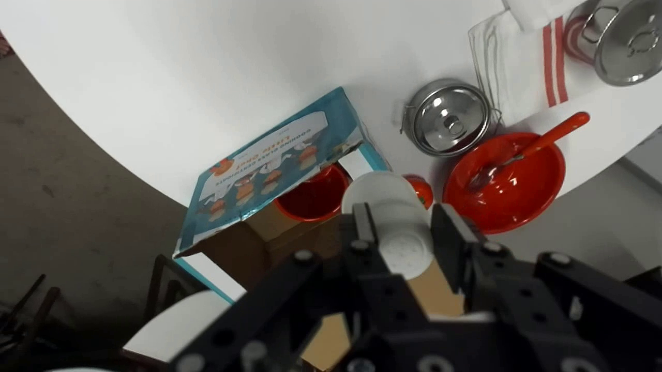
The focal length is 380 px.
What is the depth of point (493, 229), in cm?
53.8
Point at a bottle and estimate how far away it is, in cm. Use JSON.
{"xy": [395, 206], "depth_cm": 17.3}
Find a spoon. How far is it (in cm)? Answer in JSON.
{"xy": [560, 131], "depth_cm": 44.7}
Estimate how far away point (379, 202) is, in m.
0.178
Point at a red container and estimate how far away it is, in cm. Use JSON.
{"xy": [318, 196], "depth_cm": 53.2}
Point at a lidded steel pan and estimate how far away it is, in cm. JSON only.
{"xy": [450, 121], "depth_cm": 46.8}
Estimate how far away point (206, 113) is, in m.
0.477
